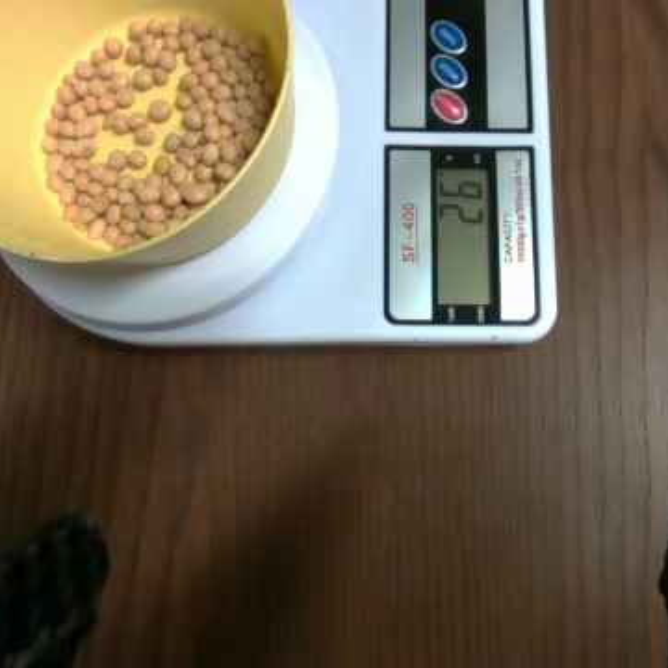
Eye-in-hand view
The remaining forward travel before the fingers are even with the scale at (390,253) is 0.139 meters.
